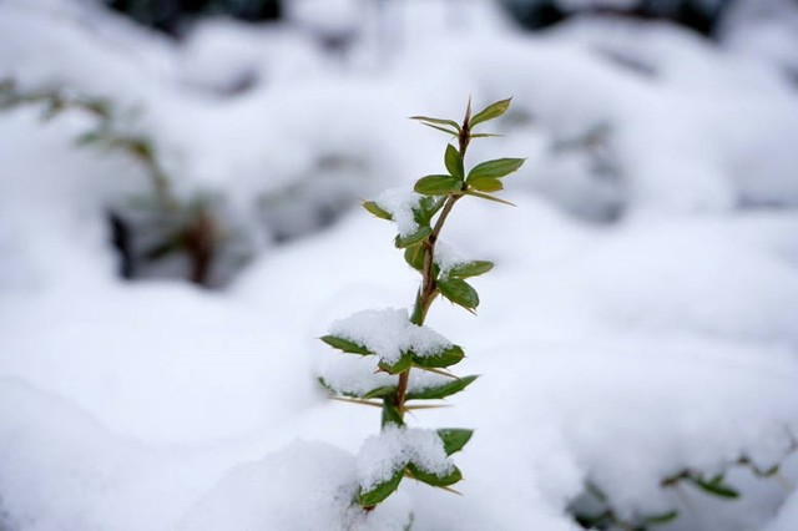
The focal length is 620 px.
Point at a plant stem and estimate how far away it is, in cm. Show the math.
Location: (429, 266)
Opposite edges: (399, 413), (469, 99)
Size in pixels = √((469 - 399)² + (413 - 99)²) = 322 px
True size ≈ 8.0 cm
Distance from the camera = focal length · true size / size in pixels = 620 · 8.0 / 322 = 15.4 cm
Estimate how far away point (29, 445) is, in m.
0.208
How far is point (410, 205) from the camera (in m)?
0.149
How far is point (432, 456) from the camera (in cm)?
16.0
